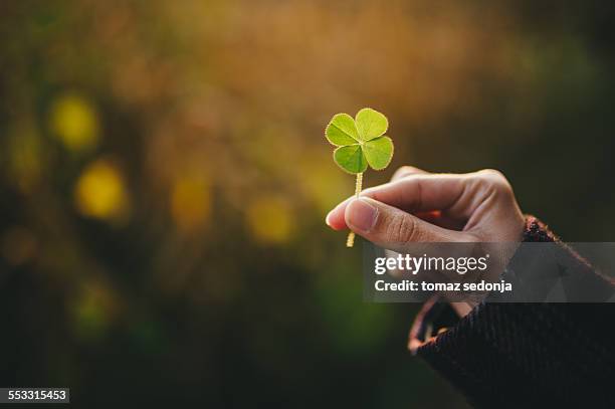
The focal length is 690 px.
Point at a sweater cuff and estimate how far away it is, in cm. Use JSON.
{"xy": [442, 310], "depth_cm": 39.3}
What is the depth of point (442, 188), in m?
0.392
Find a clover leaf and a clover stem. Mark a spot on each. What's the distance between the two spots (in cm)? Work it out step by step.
Clover leaf: at (360, 146), depth ≈ 35.4 cm
Clover stem: at (357, 192), depth ≈ 34.3 cm
Offset across the image ≈ 2.4 cm
Depth offset = 35.4 - 34.3 = 1.1 cm
Distance = sqrt(offset across the image^2 + depth offset^2) = sqrt(2.4^2 + 1.1^2) = 2.6 cm
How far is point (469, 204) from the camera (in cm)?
38.2
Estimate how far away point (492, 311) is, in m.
0.317
